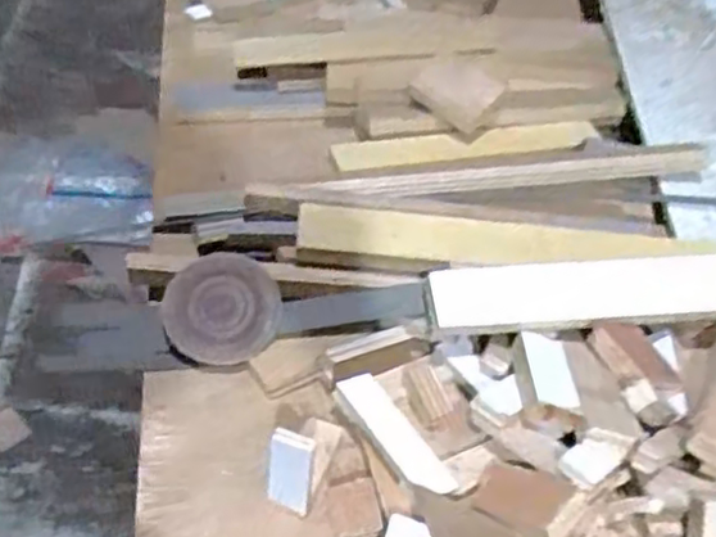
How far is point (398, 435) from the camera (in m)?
0.54
